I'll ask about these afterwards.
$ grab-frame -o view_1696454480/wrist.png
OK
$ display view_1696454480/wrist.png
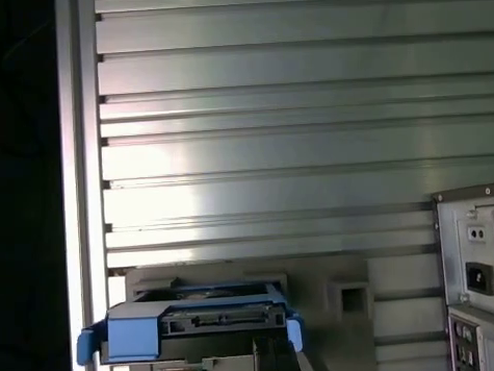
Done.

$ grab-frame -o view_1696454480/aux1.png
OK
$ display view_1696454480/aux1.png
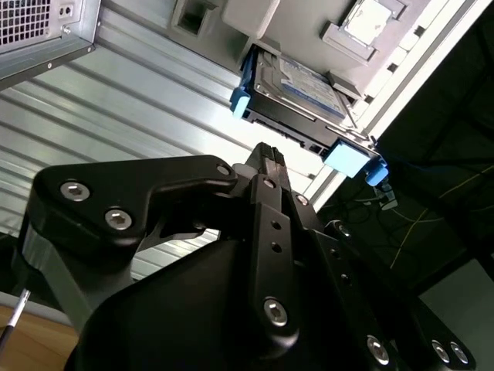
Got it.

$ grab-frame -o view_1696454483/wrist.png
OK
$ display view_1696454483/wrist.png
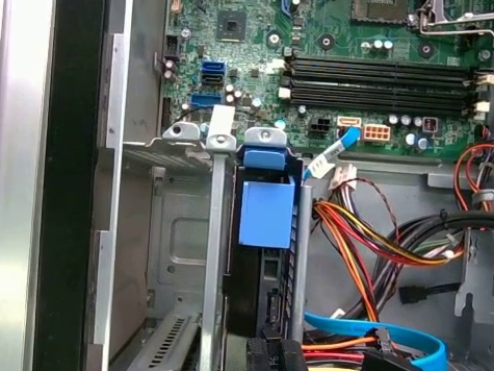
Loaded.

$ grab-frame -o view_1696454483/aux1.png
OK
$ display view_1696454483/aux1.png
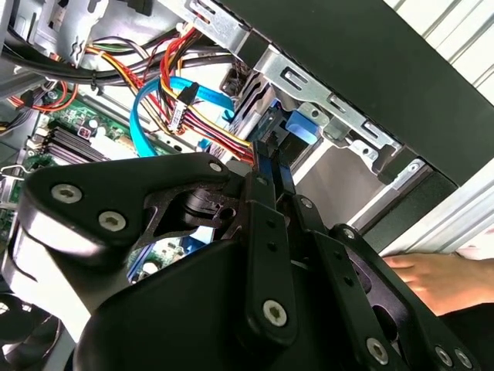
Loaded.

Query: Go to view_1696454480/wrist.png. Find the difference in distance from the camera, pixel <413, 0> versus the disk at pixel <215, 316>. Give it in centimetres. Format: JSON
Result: {"result_cm": 18.2}
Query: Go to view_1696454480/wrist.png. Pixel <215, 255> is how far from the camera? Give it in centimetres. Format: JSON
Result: {"result_cm": 37.2}
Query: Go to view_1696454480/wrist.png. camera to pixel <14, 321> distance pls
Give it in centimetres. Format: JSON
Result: {"result_cm": 116.1}
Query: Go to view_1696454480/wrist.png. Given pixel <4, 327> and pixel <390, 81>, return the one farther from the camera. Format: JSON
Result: {"result": "pixel <4, 327>"}
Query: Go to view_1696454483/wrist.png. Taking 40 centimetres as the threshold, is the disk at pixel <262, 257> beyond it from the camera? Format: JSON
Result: {"result": false}
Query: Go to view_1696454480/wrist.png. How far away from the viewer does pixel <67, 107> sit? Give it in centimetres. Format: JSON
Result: {"result_cm": 38.0}
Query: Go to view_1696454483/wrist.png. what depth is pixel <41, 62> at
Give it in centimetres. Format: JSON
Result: {"result_cm": 33.7}
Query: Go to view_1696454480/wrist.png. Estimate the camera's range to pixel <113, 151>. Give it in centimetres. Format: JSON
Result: {"result_cm": 37.9}
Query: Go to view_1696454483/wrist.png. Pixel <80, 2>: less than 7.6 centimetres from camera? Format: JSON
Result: {"result": false}
